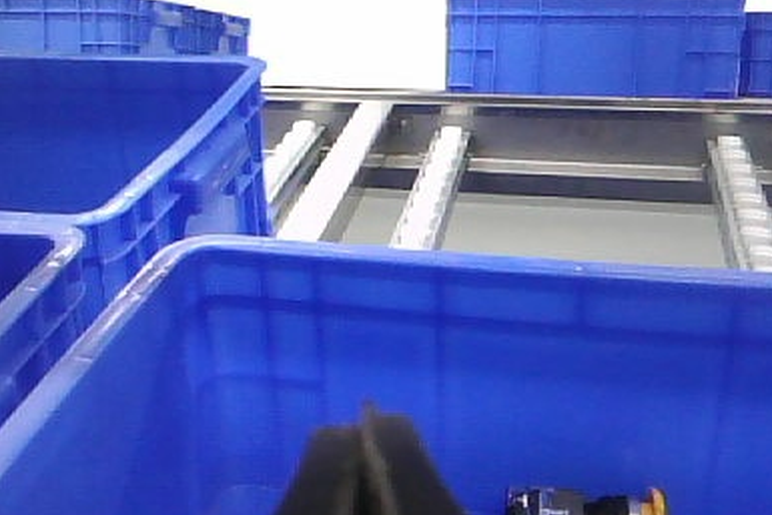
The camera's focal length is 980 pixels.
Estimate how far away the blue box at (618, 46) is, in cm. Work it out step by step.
Actual size: about 36.7 cm
Edges: (448, 46), (738, 46)
Apparent size = 738 - 448 = 290 px
Distance = focal length * actual size / apparent size = 980 * 36.7 / 290 = 124.0 cm
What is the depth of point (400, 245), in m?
0.83
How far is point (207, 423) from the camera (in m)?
0.53
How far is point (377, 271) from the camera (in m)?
0.48
